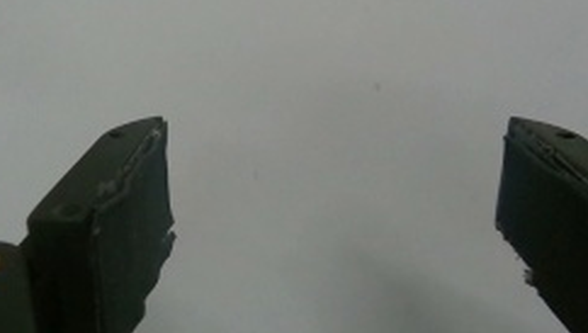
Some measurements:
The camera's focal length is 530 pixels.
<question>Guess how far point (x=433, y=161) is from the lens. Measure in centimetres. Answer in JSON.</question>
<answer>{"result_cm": 15.4}</answer>
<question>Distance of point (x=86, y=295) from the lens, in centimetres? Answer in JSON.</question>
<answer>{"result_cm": 6.9}</answer>
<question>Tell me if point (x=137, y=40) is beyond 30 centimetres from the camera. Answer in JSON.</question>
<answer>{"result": false}</answer>
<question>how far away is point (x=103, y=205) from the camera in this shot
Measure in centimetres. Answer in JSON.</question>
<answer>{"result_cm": 7.0}</answer>
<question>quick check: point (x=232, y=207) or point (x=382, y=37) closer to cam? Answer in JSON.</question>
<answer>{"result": "point (x=232, y=207)"}</answer>
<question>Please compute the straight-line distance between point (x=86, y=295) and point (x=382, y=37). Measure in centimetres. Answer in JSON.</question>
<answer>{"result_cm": 14.3}</answer>
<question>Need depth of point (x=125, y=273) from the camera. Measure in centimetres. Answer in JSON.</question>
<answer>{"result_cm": 7.7}</answer>
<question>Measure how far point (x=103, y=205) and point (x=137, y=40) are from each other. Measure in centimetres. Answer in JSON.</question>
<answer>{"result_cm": 13.4}</answer>
